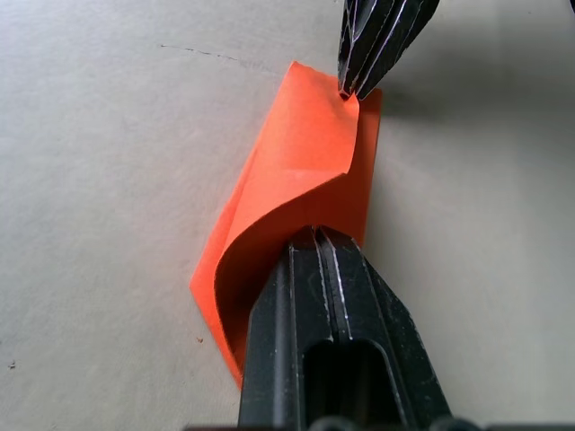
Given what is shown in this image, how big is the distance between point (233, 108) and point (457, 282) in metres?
0.097

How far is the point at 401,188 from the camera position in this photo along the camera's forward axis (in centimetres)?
12.5

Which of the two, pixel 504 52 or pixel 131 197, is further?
pixel 504 52

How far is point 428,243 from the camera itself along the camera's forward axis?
11.5cm

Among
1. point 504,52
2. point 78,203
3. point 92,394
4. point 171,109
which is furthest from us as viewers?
point 504,52

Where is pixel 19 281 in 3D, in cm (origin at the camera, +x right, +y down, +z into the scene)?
(-6.9, 1.7, 9.0)

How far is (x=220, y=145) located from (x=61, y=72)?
67 mm

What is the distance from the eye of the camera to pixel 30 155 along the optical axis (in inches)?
4.27

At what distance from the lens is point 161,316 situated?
0.089 m

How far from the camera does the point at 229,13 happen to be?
0.159 meters

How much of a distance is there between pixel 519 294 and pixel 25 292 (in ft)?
0.465

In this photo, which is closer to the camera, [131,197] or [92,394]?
[92,394]

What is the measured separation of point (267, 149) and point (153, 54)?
68 mm

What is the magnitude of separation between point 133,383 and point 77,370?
0.044 feet

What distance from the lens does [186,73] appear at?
13.7 cm

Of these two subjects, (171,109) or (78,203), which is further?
(171,109)

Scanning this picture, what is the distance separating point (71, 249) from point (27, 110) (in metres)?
0.057

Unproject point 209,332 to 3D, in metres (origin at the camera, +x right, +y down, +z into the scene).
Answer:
(-0.019, 0.029, 0.087)

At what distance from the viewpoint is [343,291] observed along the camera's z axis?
64mm

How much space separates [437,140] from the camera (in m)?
0.141

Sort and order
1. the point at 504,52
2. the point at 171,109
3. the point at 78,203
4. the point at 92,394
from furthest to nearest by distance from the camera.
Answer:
the point at 504,52 → the point at 171,109 → the point at 78,203 → the point at 92,394

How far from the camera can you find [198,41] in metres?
0.147

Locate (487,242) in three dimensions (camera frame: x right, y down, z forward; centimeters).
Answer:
(6.8, 1.0, 11.9)
